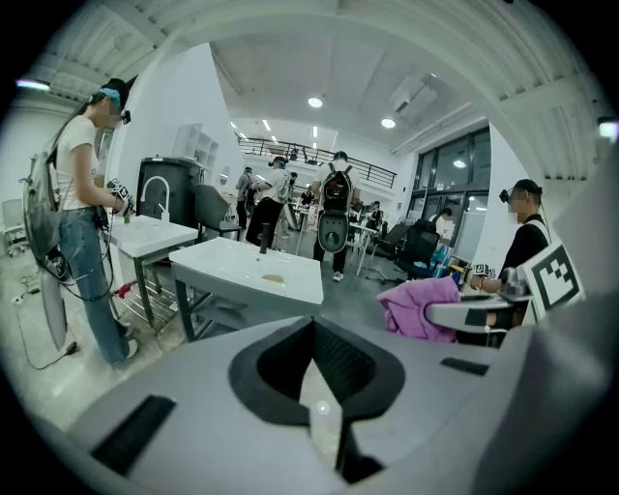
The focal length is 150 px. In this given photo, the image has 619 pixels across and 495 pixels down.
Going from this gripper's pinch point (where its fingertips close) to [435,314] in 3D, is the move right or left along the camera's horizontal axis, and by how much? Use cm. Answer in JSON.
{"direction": "right", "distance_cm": 14.5}

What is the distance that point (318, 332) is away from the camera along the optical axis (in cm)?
9.1

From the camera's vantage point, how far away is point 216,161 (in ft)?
8.380

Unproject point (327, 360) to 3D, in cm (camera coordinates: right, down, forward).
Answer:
(1.1, 7.3, 7.9)

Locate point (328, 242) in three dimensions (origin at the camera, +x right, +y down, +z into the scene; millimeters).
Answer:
(198, -41, 1572)

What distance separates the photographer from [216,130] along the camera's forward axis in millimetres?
2179

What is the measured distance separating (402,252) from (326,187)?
1.446 meters

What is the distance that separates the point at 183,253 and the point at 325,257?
6.901 ft

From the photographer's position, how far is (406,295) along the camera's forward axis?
0.167 meters

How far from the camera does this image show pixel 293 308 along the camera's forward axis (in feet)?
1.661

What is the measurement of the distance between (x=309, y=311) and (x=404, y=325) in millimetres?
399

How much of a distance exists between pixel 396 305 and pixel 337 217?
1.409m

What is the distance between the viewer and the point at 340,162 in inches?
57.97

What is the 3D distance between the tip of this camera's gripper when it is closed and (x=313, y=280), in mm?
554

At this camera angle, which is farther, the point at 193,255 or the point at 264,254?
the point at 264,254

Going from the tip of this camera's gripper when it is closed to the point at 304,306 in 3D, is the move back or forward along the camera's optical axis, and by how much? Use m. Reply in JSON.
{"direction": "forward", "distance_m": 0.396}

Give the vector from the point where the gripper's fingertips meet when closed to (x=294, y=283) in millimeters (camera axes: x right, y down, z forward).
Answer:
(-74, 106, 489)

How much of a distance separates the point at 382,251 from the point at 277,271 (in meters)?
1.887

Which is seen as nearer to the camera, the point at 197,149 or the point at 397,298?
the point at 397,298

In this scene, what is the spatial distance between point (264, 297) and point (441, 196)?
538.4 centimetres

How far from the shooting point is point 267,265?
0.696 meters

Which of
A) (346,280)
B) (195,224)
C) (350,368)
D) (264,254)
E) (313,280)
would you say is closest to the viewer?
(350,368)

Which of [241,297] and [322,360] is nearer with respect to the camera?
[322,360]

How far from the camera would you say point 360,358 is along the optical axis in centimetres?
5.7

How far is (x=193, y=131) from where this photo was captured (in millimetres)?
1559

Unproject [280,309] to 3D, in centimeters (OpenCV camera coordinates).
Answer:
(-10.8, 23.8, 50.8)

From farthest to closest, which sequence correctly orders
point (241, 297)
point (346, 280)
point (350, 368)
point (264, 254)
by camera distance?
point (346, 280)
point (264, 254)
point (241, 297)
point (350, 368)
